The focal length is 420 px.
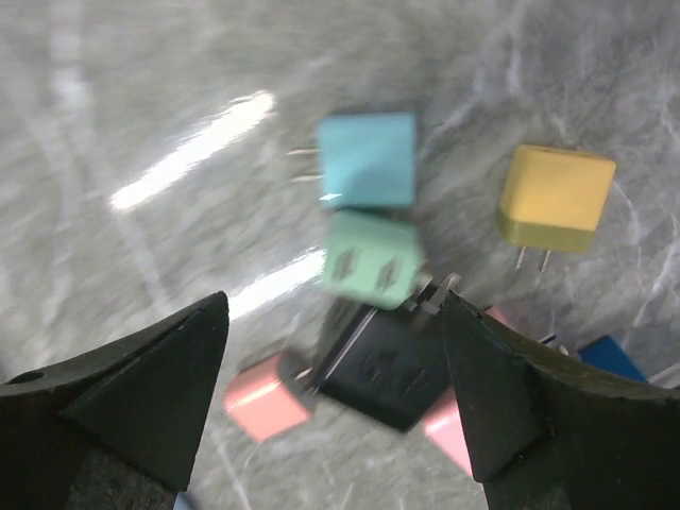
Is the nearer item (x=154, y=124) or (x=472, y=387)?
(x=472, y=387)

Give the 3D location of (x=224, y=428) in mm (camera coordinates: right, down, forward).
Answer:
(-90, 128, 302)

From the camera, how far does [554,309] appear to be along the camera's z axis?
9.48 inches

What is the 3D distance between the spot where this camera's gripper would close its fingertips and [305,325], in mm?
114

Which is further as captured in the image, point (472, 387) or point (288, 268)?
point (288, 268)

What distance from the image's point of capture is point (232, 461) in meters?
0.317

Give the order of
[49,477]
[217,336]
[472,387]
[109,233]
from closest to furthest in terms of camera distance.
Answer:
[49,477] < [472,387] < [217,336] < [109,233]

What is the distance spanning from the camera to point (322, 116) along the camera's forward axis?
20.5cm

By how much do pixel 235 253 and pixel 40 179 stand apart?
114mm

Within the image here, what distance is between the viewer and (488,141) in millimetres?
204

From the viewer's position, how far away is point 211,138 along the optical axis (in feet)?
0.700

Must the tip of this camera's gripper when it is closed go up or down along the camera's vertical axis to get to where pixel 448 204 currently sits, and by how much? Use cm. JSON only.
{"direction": "up", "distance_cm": 4.4}

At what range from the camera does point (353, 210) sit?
0.198 m

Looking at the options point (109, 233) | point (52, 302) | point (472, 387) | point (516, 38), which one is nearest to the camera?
point (472, 387)

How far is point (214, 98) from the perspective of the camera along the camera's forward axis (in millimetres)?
205

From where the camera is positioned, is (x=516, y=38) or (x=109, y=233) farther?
(x=109, y=233)

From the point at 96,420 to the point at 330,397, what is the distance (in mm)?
140

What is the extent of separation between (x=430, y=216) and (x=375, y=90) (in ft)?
0.229

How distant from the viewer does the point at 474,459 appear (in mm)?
111

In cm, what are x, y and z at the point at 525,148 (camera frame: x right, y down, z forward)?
(8.2, -4.8, 19.2)

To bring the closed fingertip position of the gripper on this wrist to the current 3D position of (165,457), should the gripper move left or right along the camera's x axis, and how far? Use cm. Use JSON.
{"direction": "left", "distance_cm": 3.9}

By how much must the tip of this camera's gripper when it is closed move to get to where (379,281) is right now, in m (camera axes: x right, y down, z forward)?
(0.018, -0.007, 0.023)

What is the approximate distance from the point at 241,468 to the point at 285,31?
30.1cm

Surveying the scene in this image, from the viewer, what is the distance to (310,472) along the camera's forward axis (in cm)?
31.5

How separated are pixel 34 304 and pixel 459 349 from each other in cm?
27.5

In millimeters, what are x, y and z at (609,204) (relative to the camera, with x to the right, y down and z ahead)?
(134, -25, 213)
